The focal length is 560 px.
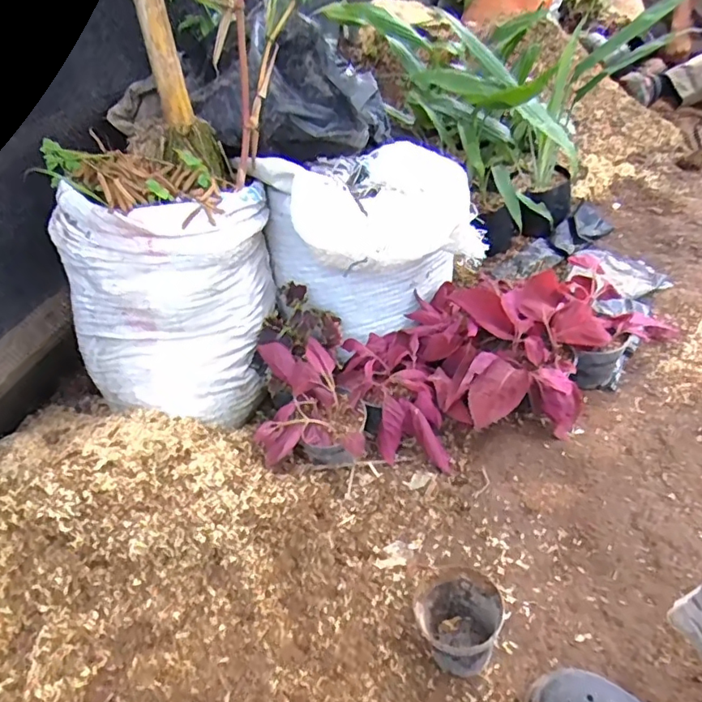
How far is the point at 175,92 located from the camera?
74.2 cm

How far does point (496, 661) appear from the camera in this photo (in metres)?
0.642

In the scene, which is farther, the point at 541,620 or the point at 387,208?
the point at 387,208

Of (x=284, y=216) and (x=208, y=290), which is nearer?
(x=208, y=290)

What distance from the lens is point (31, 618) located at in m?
0.552

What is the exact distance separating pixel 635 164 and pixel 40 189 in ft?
5.041

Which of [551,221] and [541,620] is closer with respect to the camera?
[541,620]

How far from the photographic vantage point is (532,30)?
162.2 centimetres

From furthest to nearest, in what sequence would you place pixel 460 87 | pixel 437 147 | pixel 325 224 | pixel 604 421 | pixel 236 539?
pixel 437 147
pixel 460 87
pixel 604 421
pixel 325 224
pixel 236 539

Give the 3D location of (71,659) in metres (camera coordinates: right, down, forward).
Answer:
(-0.284, 0.314, 0.565)

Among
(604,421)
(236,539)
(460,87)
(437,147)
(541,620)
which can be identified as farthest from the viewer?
(437,147)

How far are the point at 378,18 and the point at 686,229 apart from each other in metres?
0.882

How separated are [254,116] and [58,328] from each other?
474 mm

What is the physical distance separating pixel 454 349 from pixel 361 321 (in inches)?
6.57

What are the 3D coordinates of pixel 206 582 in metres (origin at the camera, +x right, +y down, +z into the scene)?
(-0.187, 0.300, 0.719)

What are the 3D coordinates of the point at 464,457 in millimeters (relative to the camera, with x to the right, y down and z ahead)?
(184, 172, 895)

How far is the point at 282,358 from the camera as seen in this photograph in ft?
2.805

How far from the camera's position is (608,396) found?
981mm

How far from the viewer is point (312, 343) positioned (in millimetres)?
856

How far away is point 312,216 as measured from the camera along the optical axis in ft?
2.751

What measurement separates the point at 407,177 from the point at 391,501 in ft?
1.651

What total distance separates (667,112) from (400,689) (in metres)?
1.937

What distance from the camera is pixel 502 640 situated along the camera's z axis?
0.661 meters
